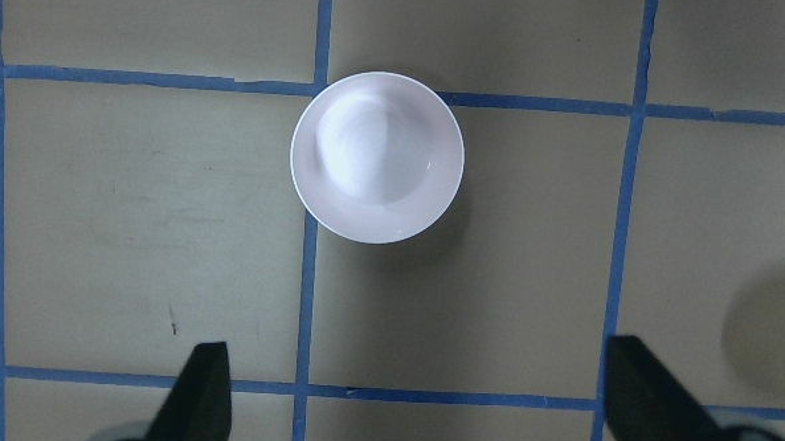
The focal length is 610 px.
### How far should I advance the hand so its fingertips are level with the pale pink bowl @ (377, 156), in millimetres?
305 millimetres

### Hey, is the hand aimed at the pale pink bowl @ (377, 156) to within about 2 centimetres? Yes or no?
yes

